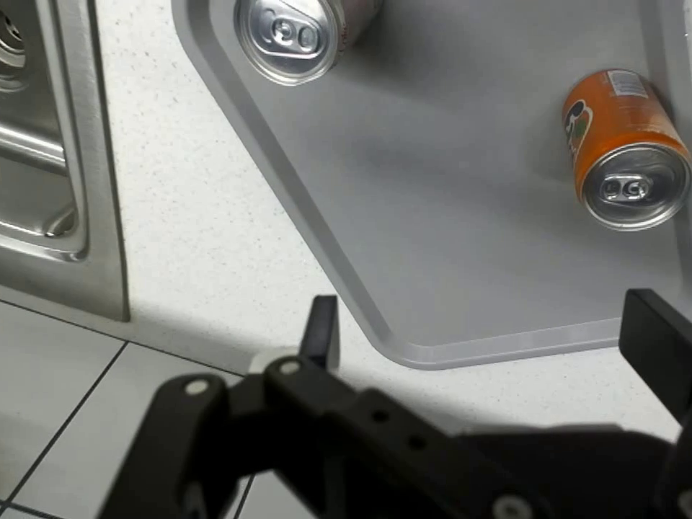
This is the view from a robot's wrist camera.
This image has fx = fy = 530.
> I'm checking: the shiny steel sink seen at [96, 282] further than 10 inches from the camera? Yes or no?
Yes.
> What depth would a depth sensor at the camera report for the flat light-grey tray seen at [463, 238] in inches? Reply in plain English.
17.3 inches or so.
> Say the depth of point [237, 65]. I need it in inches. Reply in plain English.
I'd estimate 15.4 inches.
